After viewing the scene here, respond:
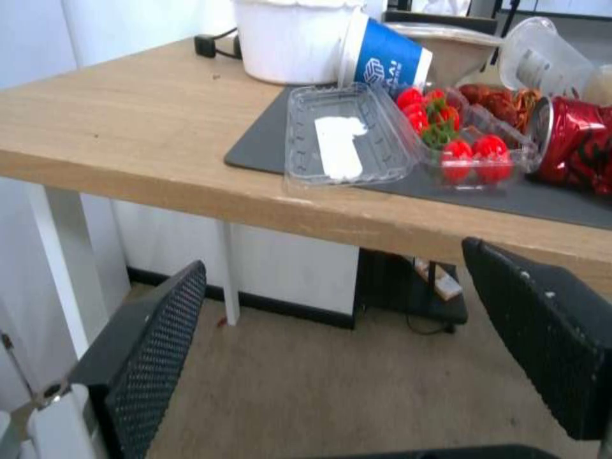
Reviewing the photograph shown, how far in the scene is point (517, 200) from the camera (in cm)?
24.7

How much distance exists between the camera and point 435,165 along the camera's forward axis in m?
0.23

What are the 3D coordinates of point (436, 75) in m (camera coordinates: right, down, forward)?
(0.193, -0.182, 0.460)

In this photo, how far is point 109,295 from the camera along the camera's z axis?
1.14 metres

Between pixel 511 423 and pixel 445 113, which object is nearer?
pixel 445 113

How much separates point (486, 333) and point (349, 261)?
0.60 meters

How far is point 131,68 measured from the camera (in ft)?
1.69

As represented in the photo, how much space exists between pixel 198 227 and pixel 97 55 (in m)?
0.49

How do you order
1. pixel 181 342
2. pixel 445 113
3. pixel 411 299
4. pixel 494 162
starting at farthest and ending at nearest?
pixel 411 299 → pixel 445 113 → pixel 494 162 → pixel 181 342

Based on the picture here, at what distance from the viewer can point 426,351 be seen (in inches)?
43.69

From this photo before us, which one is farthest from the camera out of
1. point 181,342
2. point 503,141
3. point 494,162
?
point 503,141

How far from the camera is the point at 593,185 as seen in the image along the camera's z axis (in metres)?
0.26

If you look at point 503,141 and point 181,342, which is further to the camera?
point 503,141

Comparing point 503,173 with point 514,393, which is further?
point 514,393

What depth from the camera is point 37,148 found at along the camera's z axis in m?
0.27

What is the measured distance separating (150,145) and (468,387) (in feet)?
3.57

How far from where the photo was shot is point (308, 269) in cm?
108.9

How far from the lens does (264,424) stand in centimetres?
89.3

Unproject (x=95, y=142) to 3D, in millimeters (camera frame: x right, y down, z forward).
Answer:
(-204, -69, 292)

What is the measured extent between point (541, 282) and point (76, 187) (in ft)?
1.06

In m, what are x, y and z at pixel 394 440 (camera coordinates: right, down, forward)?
(0.249, 0.436, 0.885)

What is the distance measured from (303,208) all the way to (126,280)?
1223 millimetres

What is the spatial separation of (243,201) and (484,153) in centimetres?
20.0
